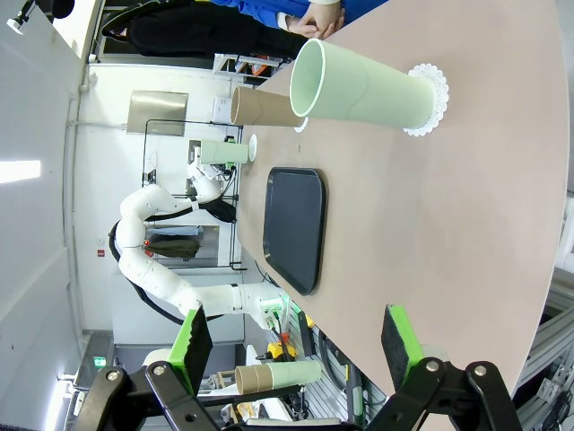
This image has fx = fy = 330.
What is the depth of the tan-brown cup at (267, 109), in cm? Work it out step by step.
True size ≈ 7.1 cm
Edges: (267, 125), (268, 92)
Size in the image = √((268 - 267)² + (125 - 92)²) = 33 px
Depth = focal length × true size / size in the image = 330 × 7.1 / 33 = 71.0 cm
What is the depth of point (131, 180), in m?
3.994
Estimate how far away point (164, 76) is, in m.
3.953
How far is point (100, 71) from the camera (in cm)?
363.1
